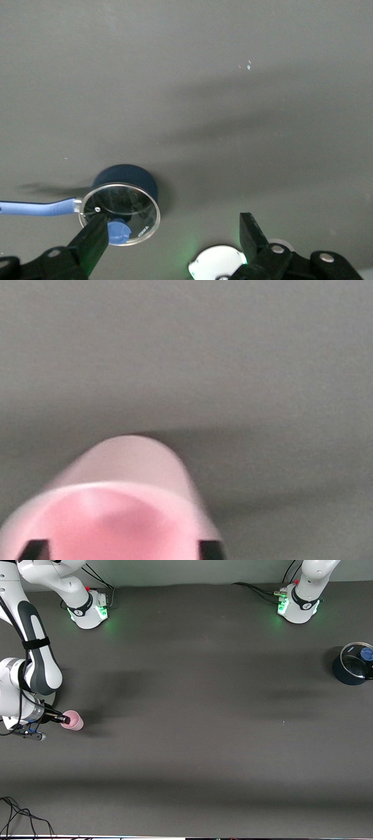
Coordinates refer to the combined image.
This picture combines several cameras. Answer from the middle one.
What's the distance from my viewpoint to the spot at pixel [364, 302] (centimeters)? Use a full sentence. The spot at pixel [364, 302] lies at roughly 23.4 centimeters from the camera.
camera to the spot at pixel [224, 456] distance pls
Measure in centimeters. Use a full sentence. The spot at pixel [224, 456] has a depth from the camera of 25.0 centimeters.
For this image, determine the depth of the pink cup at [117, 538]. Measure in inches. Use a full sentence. The z-distance from the camera to the pink cup at [117, 538] is 8.6 inches.
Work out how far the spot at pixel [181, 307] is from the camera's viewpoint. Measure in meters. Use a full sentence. From where the picture was taken, the spot at pixel [181, 307] is about 0.229 meters away.
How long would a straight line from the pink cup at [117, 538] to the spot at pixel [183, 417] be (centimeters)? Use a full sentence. A string stretched from the pink cup at [117, 538] to the spot at pixel [183, 417] would measure 6.5 centimeters.
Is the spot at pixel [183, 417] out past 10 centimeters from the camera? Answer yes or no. yes
